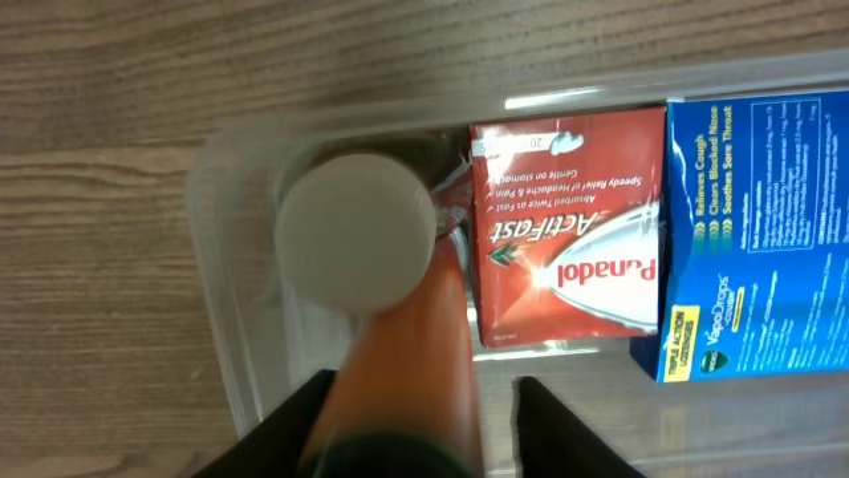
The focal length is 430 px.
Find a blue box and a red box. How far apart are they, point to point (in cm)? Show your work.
Blue box: pixel (756, 320), depth: about 16.7 cm
Red box: pixel (567, 171), depth: about 15.5 cm
Offset across the image: about 9.6 cm
Depth offset = 16.7 - 15.5 = 1.2 cm
Distance = sqrt(offset across the image^2 + depth offset^2) = sqrt(9.6^2 + 1.2^2) = 9.7 cm
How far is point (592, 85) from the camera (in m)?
0.180
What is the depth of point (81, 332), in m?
0.212
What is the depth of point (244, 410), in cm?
22.5
